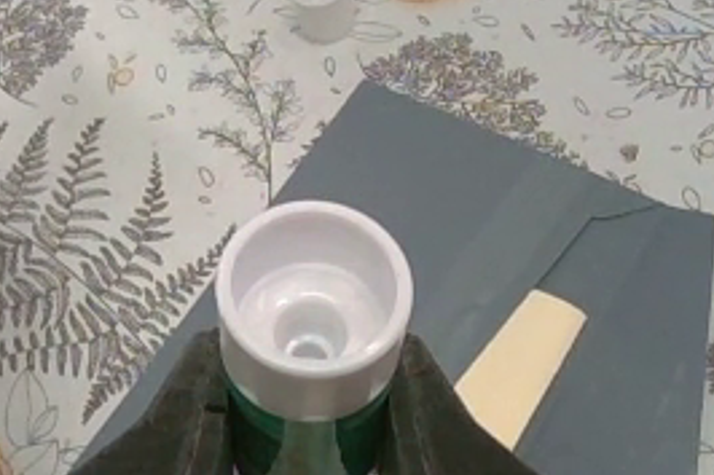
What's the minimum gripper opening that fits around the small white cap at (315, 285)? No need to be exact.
approximately 2cm
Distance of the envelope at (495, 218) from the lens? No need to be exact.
approximately 33cm
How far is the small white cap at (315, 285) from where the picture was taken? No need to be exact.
approximately 11cm
